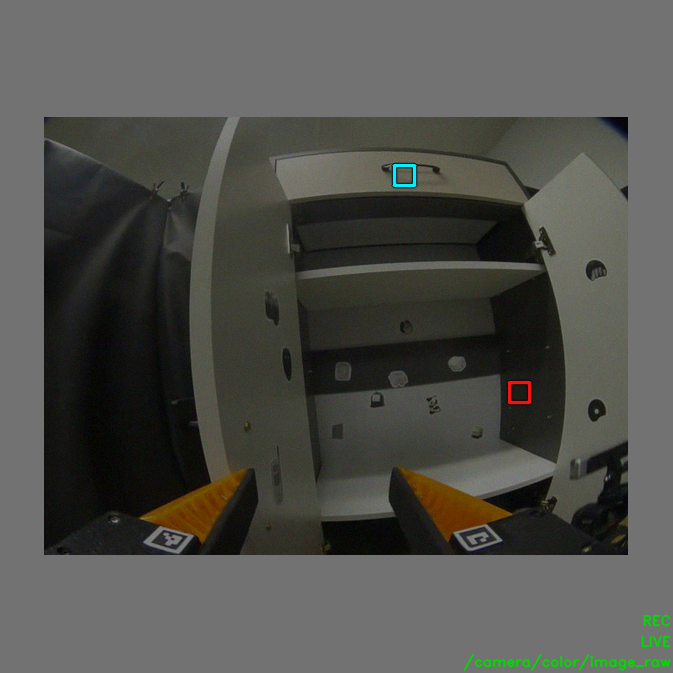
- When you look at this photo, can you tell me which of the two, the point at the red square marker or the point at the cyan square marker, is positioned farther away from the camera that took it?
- the point at the red square marker
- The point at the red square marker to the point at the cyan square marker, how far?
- about 56.4 cm
